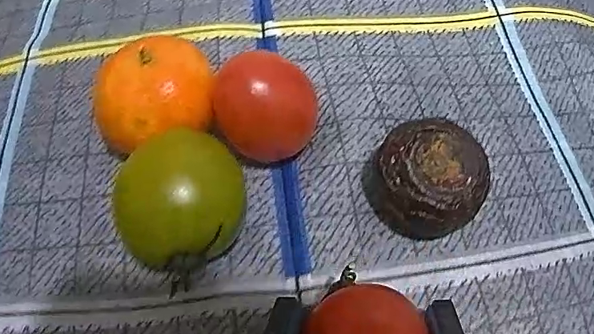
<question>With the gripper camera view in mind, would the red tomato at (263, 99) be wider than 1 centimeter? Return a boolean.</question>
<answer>True</answer>
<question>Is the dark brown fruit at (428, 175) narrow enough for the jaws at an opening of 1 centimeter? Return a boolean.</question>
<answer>False</answer>
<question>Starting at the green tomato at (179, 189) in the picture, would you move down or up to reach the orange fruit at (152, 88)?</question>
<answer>up</answer>
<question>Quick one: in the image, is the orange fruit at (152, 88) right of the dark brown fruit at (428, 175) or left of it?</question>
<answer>left</answer>
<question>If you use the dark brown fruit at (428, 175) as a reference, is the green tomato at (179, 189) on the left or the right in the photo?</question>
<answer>left</answer>
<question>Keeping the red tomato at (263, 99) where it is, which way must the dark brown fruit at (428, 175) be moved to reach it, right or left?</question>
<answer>left</answer>
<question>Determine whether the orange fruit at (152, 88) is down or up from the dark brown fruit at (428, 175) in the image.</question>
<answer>up</answer>
